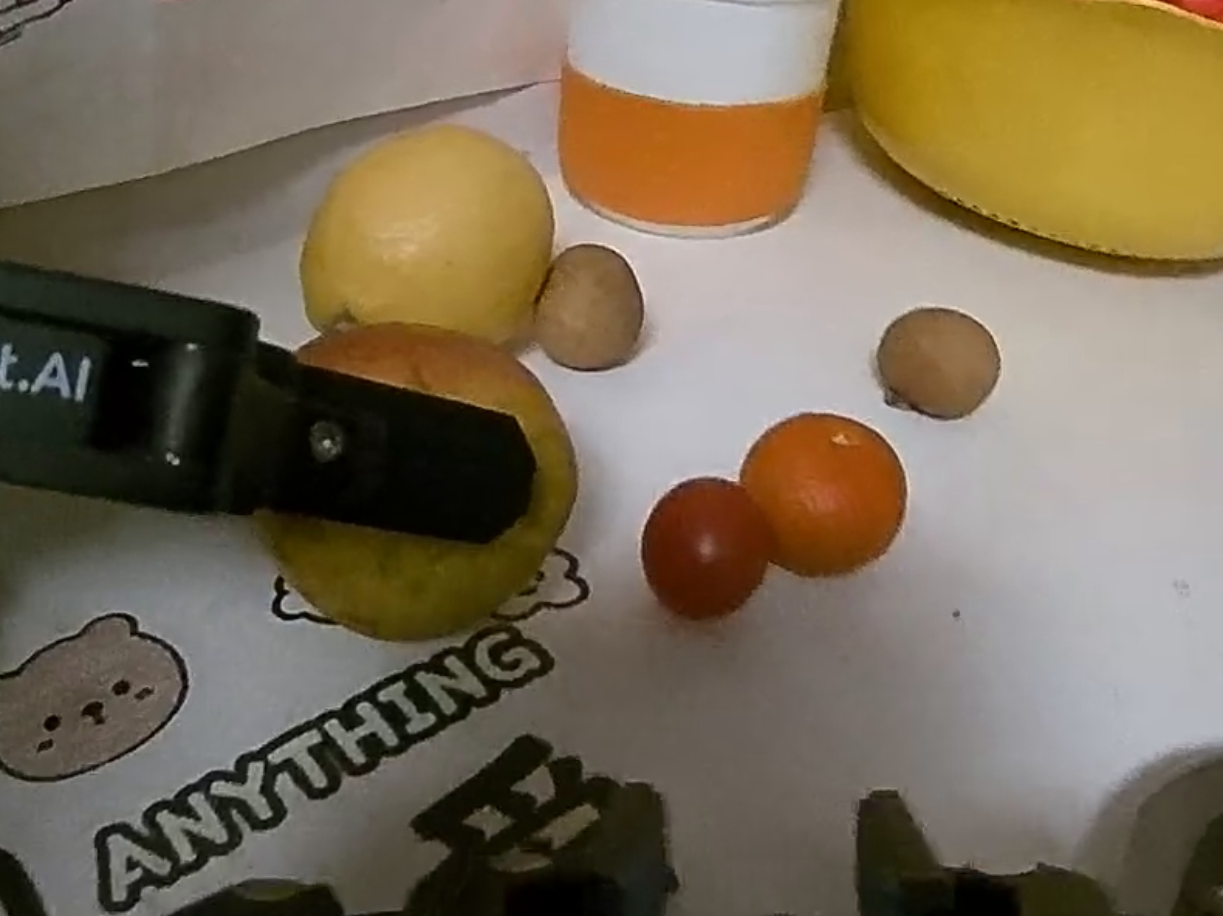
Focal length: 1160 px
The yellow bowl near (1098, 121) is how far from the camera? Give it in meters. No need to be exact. Roughly 0.31 meters.
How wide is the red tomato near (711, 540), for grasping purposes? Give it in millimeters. Roughly 25 millimeters.
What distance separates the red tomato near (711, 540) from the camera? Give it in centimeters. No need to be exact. Roughly 20 centimeters.
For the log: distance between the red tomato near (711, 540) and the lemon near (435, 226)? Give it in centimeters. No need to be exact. Roughly 9 centimeters.
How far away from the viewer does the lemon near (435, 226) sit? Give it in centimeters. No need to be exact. Roughly 23 centimeters.
